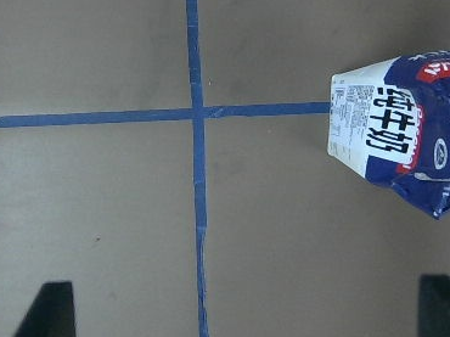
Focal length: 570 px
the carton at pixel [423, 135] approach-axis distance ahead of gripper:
185 mm
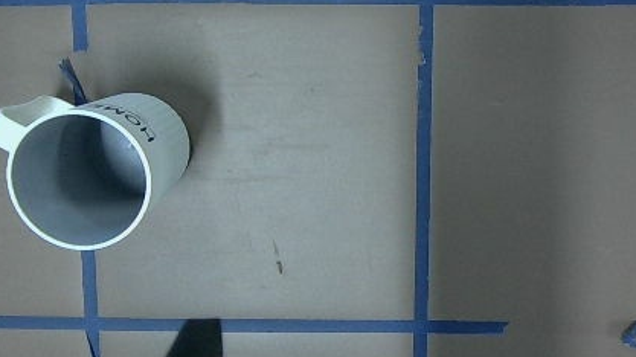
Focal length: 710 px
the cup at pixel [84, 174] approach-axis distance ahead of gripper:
318 mm
